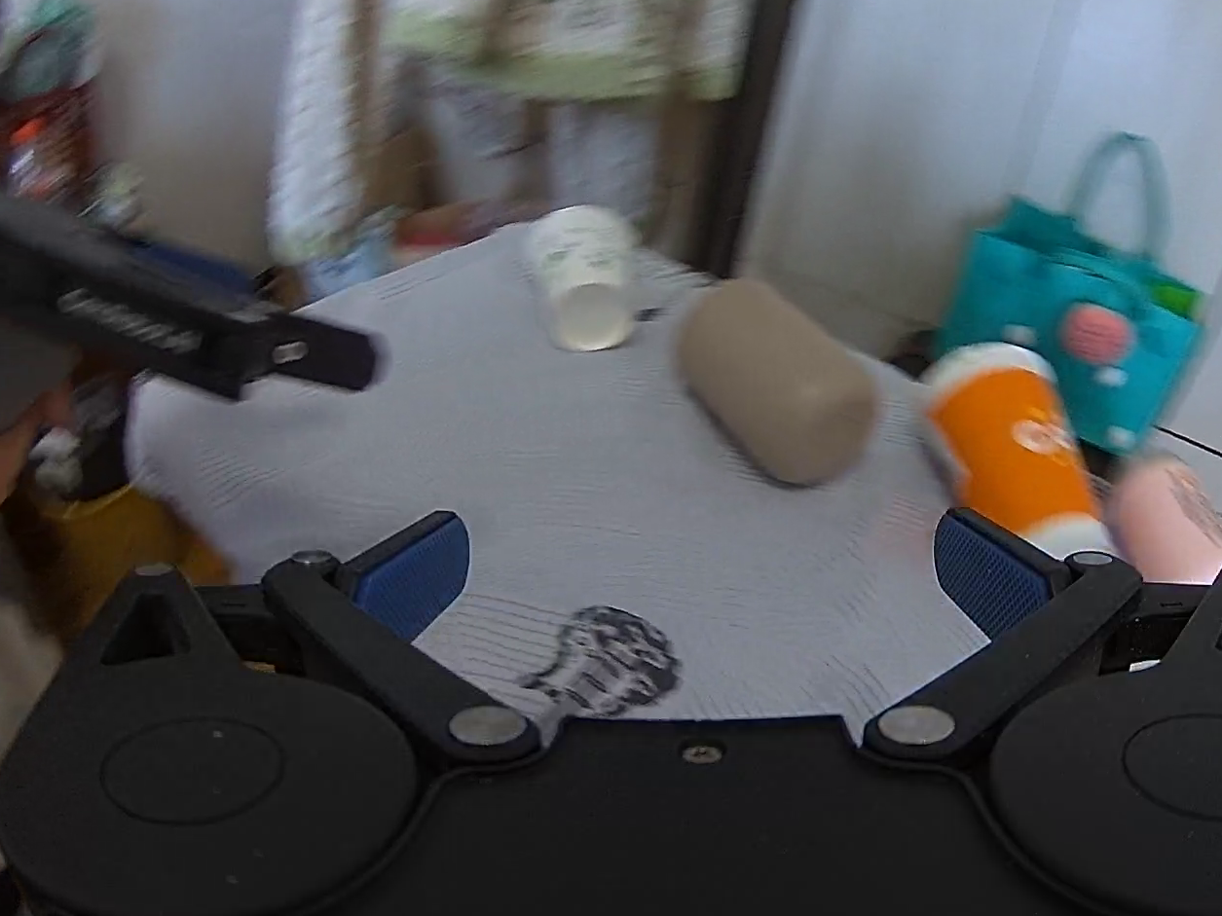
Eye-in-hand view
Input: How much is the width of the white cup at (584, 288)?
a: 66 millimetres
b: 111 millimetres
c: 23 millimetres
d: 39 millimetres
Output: a
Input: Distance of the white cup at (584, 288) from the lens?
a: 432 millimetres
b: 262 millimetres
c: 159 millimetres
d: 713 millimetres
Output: a
